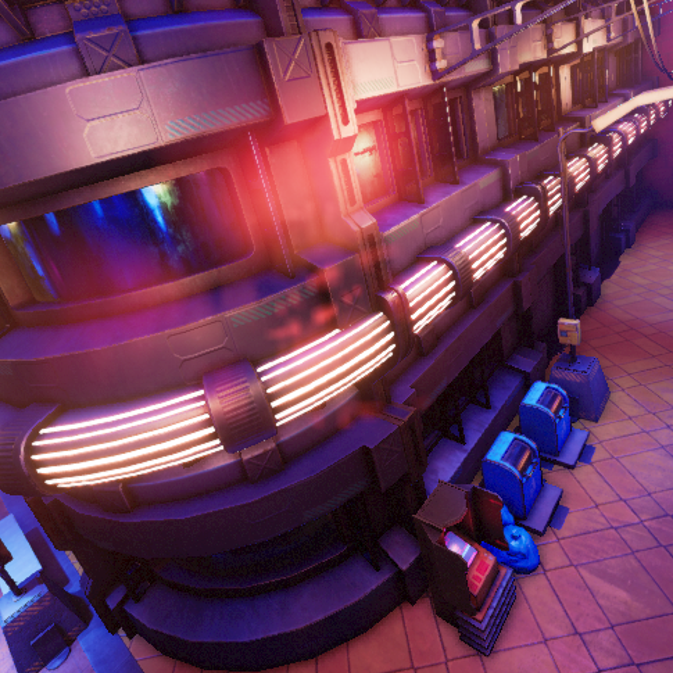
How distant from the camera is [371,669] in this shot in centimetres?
649

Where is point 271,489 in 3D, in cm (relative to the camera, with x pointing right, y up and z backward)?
(-81, -184, -560)

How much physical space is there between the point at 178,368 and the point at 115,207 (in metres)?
1.85

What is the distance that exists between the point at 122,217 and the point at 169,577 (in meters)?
5.73

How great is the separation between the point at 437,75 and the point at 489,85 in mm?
2847

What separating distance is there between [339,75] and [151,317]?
3.21m

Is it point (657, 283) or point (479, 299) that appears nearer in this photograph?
point (479, 299)

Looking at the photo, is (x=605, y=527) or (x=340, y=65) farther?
(x=605, y=527)

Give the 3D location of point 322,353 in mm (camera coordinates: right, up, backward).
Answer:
(-156, -162, -4836)

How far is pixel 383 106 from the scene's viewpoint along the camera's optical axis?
6237mm

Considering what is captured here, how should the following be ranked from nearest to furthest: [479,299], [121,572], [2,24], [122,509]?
[2,24]
[122,509]
[121,572]
[479,299]

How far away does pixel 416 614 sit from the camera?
6988mm

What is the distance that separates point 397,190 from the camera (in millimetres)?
6861

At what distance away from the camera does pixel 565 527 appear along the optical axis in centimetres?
762

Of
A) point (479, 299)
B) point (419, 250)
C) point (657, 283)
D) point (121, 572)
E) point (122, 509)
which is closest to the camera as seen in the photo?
point (122, 509)

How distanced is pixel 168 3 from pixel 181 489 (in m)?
5.40

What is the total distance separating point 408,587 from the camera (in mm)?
6937

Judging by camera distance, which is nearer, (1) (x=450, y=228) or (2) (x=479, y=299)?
(1) (x=450, y=228)

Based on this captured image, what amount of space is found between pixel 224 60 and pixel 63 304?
3.30 m

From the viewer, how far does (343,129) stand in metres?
4.51

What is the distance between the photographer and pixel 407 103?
6130 mm

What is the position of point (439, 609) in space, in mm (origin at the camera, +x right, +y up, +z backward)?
(1458, -3874, -6775)

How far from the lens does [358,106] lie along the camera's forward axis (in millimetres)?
5500
